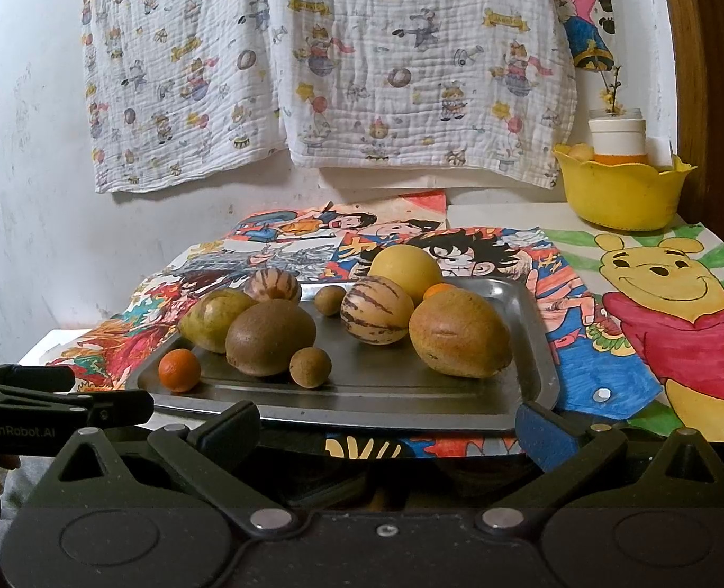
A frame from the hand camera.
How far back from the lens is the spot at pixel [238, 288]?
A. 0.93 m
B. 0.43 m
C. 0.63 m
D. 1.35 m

B

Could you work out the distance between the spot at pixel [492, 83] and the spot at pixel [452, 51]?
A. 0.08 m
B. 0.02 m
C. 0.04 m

A

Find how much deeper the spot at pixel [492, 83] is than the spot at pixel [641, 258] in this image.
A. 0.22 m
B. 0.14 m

B

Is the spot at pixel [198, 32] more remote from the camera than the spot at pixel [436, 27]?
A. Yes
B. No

A

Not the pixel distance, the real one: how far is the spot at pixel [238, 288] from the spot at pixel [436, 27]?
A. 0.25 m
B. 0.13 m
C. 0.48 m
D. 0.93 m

C

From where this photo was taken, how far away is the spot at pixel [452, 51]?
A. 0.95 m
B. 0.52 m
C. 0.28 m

B

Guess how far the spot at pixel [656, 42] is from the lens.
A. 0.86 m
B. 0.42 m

B

